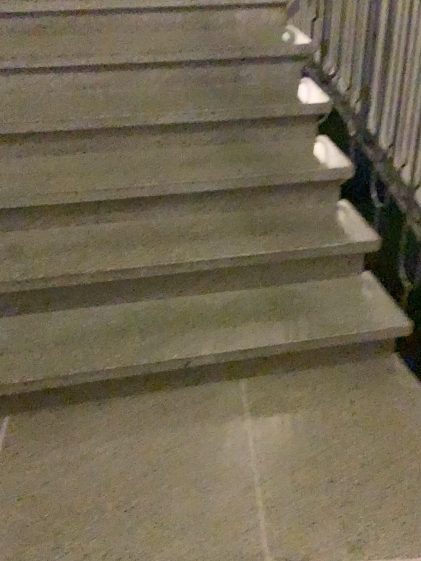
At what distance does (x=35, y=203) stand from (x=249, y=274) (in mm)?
807

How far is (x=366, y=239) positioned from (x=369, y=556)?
1148 millimetres

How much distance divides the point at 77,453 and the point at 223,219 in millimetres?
974

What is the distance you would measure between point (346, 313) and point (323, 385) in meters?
0.26

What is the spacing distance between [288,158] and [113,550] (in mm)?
1562

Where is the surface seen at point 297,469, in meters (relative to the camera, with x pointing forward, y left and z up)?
(1.90, -0.24, -0.52)

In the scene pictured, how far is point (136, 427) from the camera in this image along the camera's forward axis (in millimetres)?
2058

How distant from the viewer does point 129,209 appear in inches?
99.3

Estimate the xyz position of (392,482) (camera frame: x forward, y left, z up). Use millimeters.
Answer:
(1858, -491, -546)

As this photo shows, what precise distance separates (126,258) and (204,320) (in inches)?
13.8

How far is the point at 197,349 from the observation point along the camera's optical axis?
7.04ft

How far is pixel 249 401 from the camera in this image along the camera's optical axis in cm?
215

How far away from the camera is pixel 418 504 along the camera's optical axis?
5.87ft

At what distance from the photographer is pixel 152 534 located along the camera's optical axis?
67.7 inches

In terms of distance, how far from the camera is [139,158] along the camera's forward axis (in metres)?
2.58

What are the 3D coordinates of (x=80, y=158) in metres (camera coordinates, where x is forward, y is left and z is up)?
(2.56, 0.48, 0.45)

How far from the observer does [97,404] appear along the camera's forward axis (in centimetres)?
214

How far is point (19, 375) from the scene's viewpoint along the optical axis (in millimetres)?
2093
